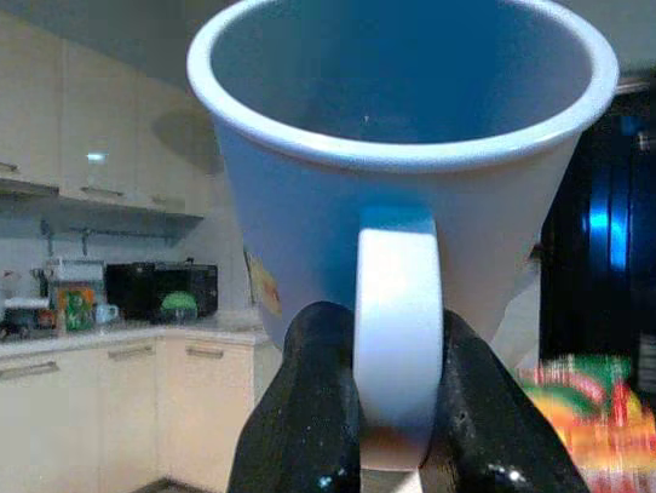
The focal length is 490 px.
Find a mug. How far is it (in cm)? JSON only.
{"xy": [338, 81], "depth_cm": 13.2}
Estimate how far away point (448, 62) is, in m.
0.128
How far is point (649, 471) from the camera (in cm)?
33.7
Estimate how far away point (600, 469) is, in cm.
34.5
